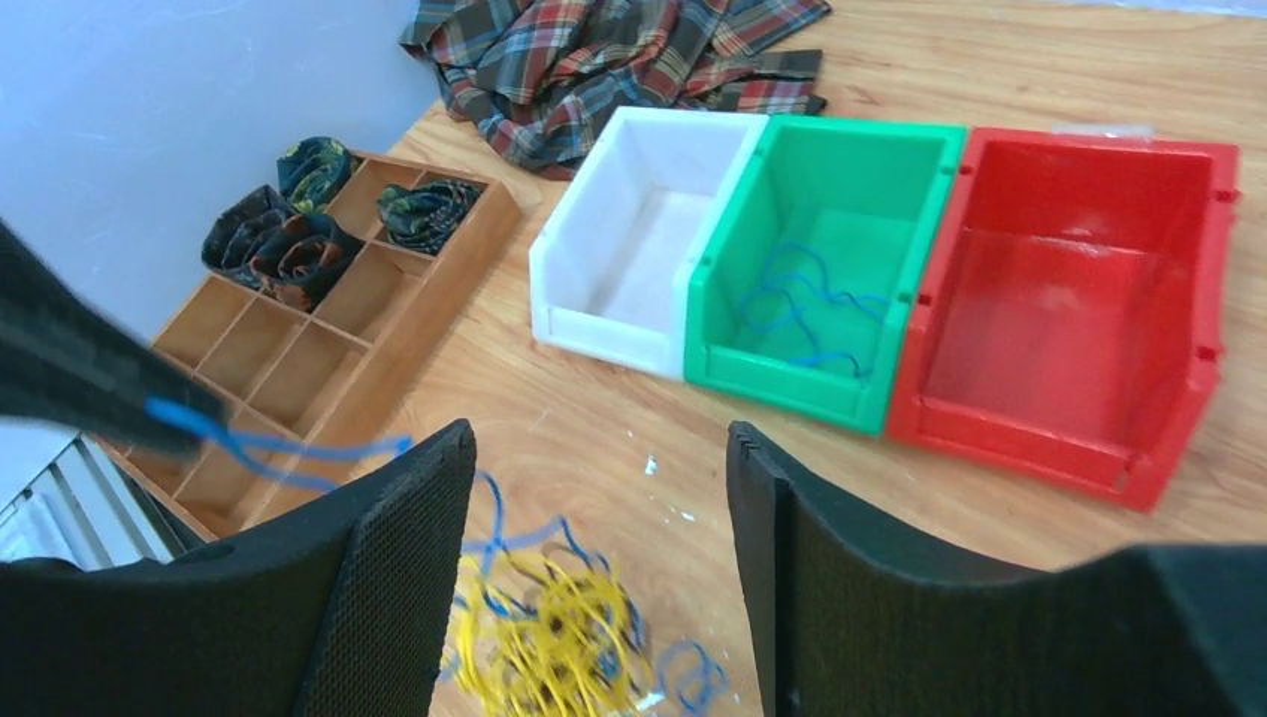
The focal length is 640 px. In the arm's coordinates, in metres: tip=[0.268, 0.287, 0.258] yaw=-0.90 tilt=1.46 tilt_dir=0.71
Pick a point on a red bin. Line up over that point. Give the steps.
Red bin: at (1098, 142)
Where the gripper would land: (759, 632)
Error right in the image: about 0.216 m
Error up in the image: about 0.214 m
Image right, in the arm's axes = (cos(yaw), sin(yaw)) = (cos(-0.90), sin(-0.90)) = (0.622, -0.783)
Image up, in the arm's axes = (-sin(yaw), cos(yaw)) = (0.783, 0.622)
Move = error right * image right + error up * image up = 0.216 * (0.622, -0.783) + 0.214 * (0.783, 0.622) = (0.302, -0.036) m
Goal = tip + move = (0.268, 0.287) + (0.302, -0.036) = (0.570, 0.251) m
Length of the move = sqrt(0.302^2 + (-0.036)^2) = 0.304 m
Lined up before the move (within 0.02 m)? 0.304 >= 0.02, so no
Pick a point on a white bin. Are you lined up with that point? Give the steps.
White bin: at (688, 120)
Where the gripper would land: (759, 632)
Error right in the image: about -0.001 m
Error up in the image: about 0.320 m
Image right, in the arm's axes = (cos(yaw), sin(yaw)) = (cos(-0.90), sin(-0.90)) = (0.622, -0.783)
Image up, in the arm's axes = (-sin(yaw), cos(yaw)) = (0.783, 0.622)
Move = error right * image right + error up * image up = -0.001 * (0.622, -0.783) + 0.320 * (0.783, 0.622) = (0.250, 0.200) m
Goal = tip + move = (0.268, 0.287) + (0.250, 0.200) = (0.518, 0.487) m
Length of the move = sqrt(0.250^2 + 0.200^2) = 0.320 m
Lined up (within 0.02 m)? 0.320 >= 0.02, so no
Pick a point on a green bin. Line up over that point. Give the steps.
Green bin: at (859, 135)
Where the gripper would land: (759, 632)
Error right in the image: about 0.104 m
Error up in the image: about 0.265 m
Image right, in the arm's axes = (cos(yaw), sin(yaw)) = (cos(-0.90), sin(-0.90)) = (0.622, -0.783)
Image up, in the arm's axes = (-sin(yaw), cos(yaw)) = (0.783, 0.622)
Move = error right * image right + error up * image up = 0.104 * (0.622, -0.783) + 0.265 * (0.783, 0.622) = (0.272, 0.083) m
Goal = tip + move = (0.268, 0.287) + (0.272, 0.083) = (0.540, 0.370) m
Length of the move = sqrt(0.272^2 + 0.083^2) = 0.284 m
Lined up before the move (within 0.02 m)? 0.284 >= 0.02, so no
